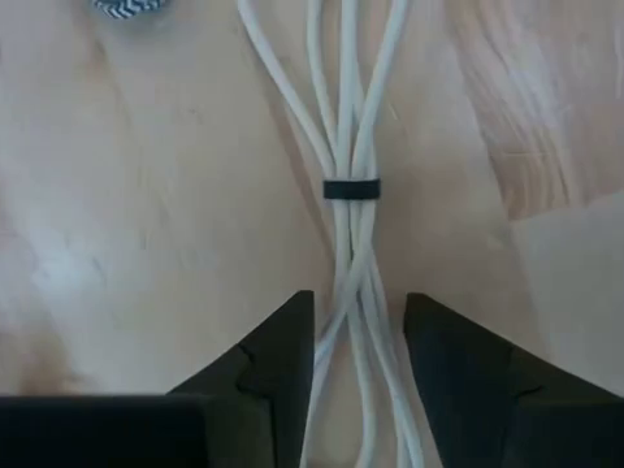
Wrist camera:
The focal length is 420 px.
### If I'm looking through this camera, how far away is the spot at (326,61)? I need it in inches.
4 in

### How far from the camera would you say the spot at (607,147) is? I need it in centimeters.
9 cm

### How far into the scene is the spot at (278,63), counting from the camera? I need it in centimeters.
10 cm

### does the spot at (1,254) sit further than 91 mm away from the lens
yes

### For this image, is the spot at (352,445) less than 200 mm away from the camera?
yes

